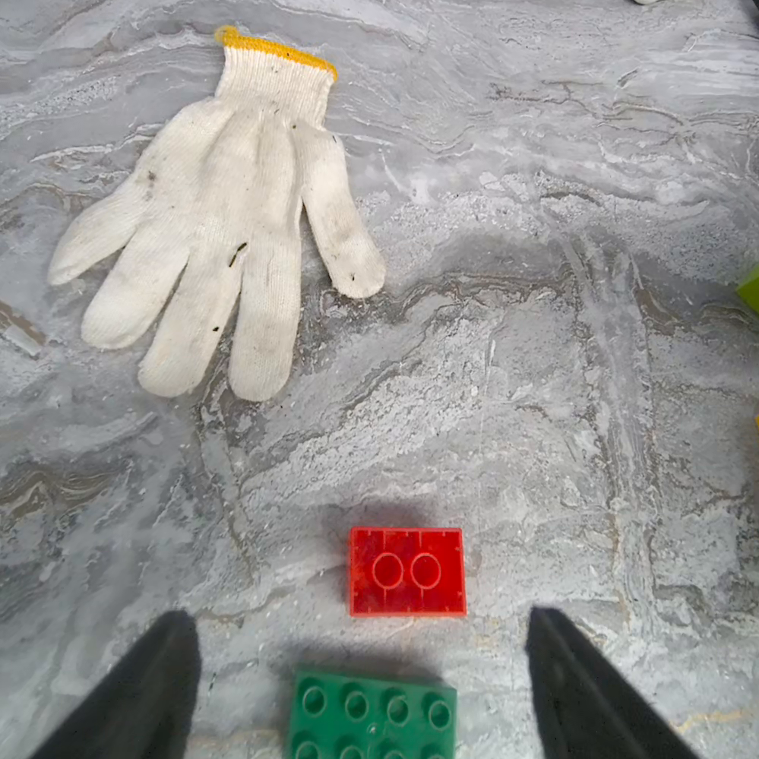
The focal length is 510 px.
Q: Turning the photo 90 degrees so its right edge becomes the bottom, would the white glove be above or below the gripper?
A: above
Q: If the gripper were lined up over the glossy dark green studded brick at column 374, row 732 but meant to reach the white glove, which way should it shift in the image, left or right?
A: left
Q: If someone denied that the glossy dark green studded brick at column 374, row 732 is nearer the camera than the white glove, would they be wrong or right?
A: wrong
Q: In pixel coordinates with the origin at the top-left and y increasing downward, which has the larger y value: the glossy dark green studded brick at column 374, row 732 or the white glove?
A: the glossy dark green studded brick
